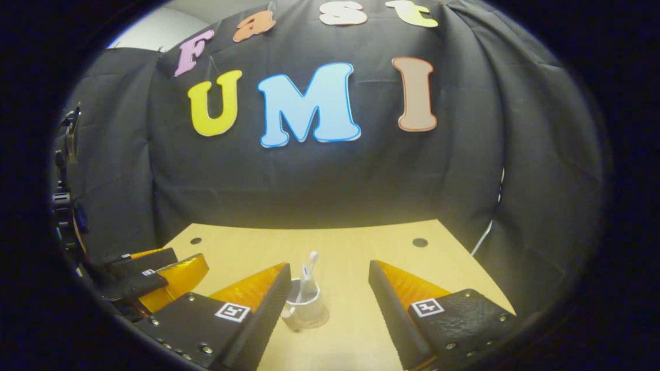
Query: For point [213, 80] and point [377, 286], which is farther from the camera?
Result: Probably point [213, 80].
Query: Which of point [319, 211] and point [363, 96] is the camera farther from?
Result: Farther: point [319, 211]
Query: From the camera's point of view, which is nearer: point [263, 242] or point [360, 70]?
Result: I'd say point [360, 70].
Query: How far off is point [337, 108] from whoever took this picture, in cm?
Result: The depth is 55.4 cm.
Query: Point [377, 286] to point [213, 80], how far, in cm?
Result: It comes to 92.2 cm.
